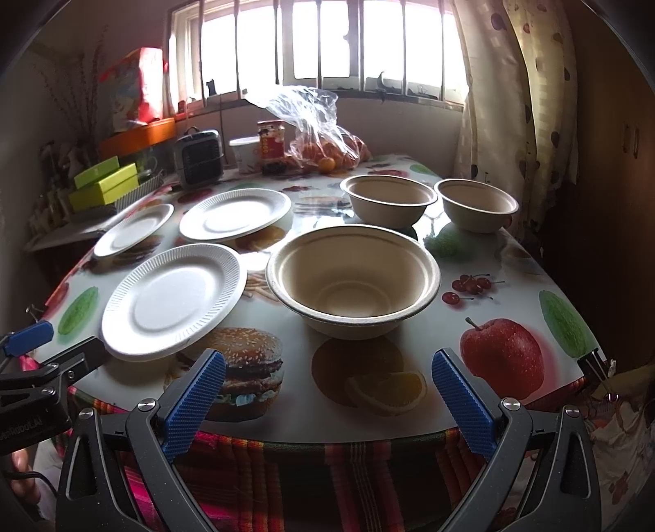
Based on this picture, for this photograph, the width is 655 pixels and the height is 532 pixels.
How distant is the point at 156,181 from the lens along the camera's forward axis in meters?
0.612

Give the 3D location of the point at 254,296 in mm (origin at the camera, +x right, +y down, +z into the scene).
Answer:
(-68, 18, 228)

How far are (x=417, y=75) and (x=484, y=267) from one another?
0.799 m

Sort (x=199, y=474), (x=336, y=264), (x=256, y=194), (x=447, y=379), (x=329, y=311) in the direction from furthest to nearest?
(x=256, y=194) → (x=336, y=264) → (x=329, y=311) → (x=199, y=474) → (x=447, y=379)

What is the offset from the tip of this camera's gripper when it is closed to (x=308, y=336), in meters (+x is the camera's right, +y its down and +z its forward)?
(-0.016, 0.009, 0.062)

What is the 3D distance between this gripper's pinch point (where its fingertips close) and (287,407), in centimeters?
5.5

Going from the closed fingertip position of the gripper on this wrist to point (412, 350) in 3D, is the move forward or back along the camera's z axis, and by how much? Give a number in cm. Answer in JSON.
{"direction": "forward", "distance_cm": 4.7}

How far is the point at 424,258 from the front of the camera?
195mm

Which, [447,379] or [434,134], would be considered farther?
[434,134]

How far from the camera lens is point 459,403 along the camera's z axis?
0.078m

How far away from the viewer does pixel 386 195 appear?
366mm

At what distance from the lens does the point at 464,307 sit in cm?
20.9

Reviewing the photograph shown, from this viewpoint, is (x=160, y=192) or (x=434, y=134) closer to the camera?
(x=160, y=192)

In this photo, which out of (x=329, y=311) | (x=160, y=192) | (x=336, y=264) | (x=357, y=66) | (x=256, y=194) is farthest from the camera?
(x=357, y=66)

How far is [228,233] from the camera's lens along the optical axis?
0.318 m

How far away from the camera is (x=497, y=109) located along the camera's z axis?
0.418 m

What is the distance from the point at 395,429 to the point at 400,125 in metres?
0.851

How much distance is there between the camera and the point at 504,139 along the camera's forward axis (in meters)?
0.442

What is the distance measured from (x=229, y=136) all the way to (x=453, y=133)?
79.1cm

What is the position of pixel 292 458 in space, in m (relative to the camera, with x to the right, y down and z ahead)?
(-0.021, 0.108, 0.121)

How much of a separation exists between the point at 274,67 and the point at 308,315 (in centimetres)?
87.7

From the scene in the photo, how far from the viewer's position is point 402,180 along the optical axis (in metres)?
0.356

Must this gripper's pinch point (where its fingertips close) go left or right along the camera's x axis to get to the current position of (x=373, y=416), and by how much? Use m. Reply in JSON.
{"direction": "right", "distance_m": 0.028}

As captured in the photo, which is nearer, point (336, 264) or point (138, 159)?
point (336, 264)

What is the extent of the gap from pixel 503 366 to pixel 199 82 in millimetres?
1104

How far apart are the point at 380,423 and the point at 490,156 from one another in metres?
0.658

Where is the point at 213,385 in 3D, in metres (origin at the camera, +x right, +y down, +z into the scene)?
(-0.049, 0.046, 0.094)
